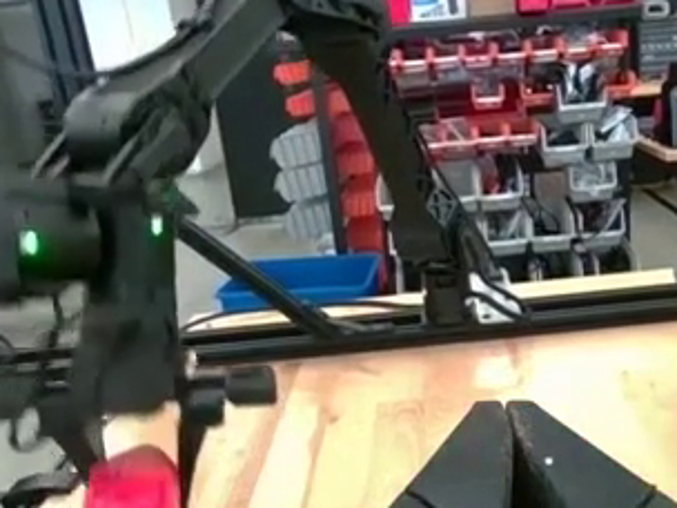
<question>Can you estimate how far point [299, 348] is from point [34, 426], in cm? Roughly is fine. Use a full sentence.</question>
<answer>The 3D distance between point [34, 426] and point [299, 348] comes to 44 cm.</answer>
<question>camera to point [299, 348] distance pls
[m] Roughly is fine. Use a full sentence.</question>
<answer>The depth of point [299, 348] is 0.88 m.</answer>
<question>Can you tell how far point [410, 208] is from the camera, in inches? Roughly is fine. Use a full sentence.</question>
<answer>The camera sees point [410, 208] at a depth of 30 in.</answer>
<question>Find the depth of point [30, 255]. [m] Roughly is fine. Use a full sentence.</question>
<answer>The camera is separated from point [30, 255] by 0.42 m.</answer>
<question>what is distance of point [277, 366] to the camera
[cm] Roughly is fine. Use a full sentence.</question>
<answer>Point [277, 366] lies at roughly 87 cm from the camera.</answer>
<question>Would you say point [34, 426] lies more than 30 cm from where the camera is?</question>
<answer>Yes.</answer>
